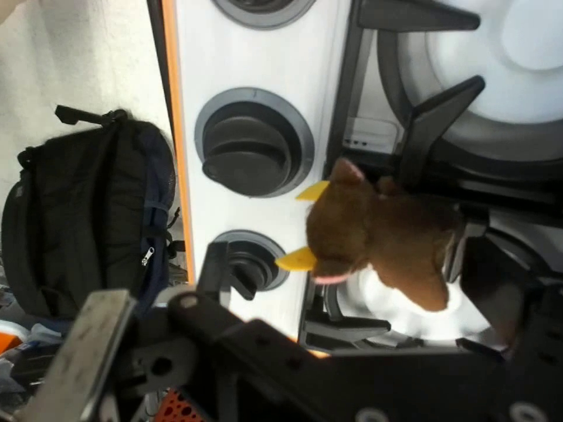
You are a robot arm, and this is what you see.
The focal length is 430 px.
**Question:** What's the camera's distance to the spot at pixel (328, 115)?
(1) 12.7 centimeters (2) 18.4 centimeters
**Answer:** 2

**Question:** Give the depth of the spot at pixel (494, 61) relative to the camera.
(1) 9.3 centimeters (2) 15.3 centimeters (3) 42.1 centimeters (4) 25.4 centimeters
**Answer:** 2

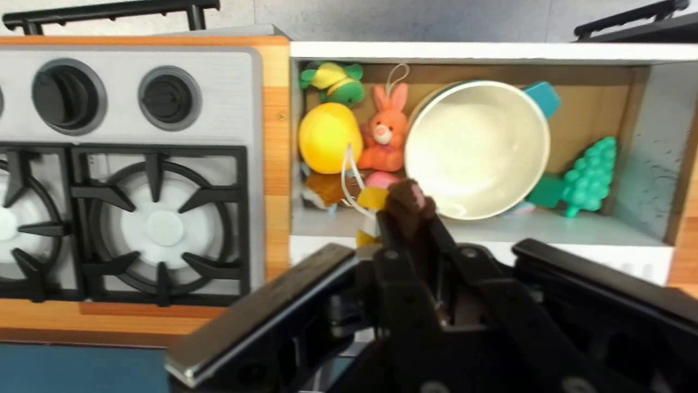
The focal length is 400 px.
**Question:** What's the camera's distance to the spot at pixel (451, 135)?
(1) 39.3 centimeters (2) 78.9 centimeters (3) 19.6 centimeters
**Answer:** 1

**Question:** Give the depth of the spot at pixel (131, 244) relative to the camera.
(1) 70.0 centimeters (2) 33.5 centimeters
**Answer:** 2

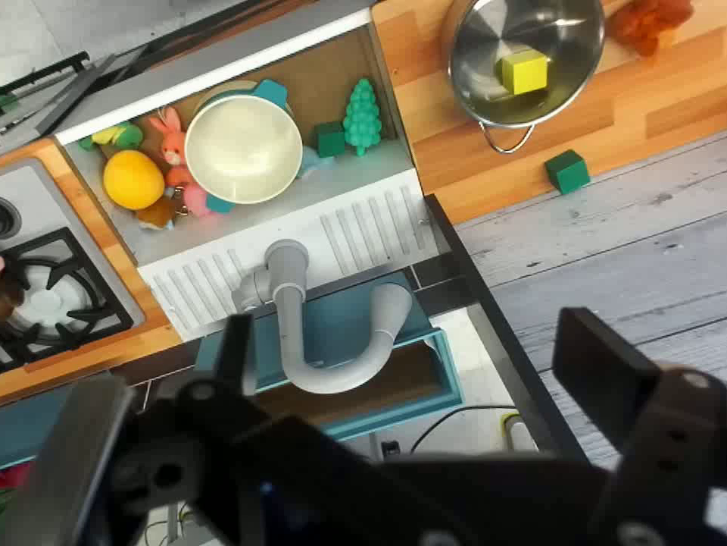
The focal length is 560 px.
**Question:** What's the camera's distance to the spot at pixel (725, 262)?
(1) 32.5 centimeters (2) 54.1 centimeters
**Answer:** 2

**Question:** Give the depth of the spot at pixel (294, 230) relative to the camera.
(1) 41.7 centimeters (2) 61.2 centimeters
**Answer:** 2

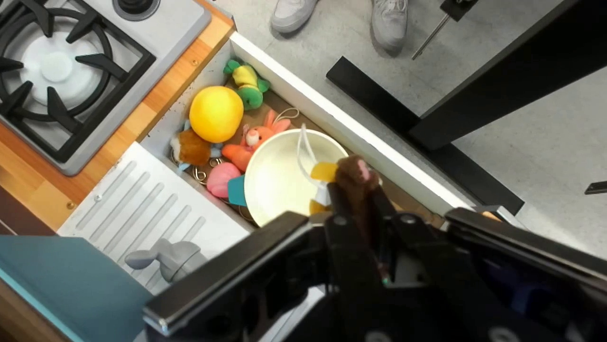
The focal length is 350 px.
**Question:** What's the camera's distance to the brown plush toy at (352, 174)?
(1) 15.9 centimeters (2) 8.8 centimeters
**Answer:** 1

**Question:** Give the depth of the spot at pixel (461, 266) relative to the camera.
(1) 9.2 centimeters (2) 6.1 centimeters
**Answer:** 1

